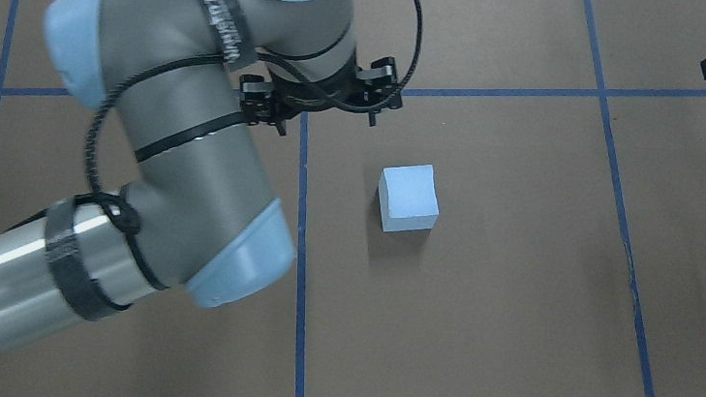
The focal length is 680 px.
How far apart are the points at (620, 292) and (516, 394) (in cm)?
18.0
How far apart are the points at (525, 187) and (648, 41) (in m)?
0.288
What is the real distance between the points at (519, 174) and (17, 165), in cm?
63.5
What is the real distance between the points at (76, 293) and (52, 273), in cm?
1.9
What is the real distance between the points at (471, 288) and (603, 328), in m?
0.158
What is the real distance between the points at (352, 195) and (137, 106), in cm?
46.7
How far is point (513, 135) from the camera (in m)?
0.885
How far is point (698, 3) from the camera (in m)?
0.953
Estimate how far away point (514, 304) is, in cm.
79.9
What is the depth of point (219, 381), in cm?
76.5
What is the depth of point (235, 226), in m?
0.416
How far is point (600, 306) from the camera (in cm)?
80.0
